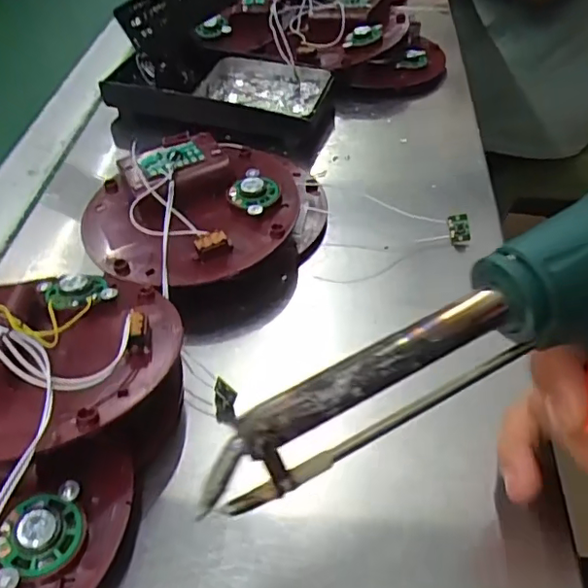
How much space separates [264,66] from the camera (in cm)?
46.5

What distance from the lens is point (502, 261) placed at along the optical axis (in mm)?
163

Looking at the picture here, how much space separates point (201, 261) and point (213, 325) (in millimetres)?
38

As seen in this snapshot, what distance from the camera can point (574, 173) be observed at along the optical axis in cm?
90.5

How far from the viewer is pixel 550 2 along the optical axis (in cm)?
68.6

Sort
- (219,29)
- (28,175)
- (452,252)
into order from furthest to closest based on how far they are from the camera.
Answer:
(219,29)
(28,175)
(452,252)

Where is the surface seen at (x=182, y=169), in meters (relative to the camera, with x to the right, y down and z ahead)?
(-0.065, -0.072, 0.332)

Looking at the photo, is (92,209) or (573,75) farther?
(573,75)

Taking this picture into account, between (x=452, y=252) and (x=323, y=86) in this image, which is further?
(x=323, y=86)

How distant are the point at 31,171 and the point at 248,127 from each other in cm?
15.4

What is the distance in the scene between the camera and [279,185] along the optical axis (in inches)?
13.17

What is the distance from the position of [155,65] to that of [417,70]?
0.694 feet

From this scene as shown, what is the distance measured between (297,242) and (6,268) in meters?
0.305

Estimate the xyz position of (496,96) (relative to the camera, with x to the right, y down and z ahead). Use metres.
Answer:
(0.268, -0.261, 0.762)

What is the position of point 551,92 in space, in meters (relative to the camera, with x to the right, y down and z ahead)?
(0.342, -0.267, 0.765)

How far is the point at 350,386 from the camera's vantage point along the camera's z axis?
152 millimetres

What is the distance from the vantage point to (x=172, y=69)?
1.434ft

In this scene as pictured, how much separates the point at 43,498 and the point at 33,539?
0.053ft

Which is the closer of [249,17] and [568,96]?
[249,17]

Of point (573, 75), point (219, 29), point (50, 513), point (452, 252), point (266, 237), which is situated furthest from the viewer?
point (573, 75)

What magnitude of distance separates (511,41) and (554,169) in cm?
22.5

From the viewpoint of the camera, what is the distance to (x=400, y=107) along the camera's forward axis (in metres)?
0.458

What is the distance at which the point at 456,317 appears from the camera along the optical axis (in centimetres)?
16.0
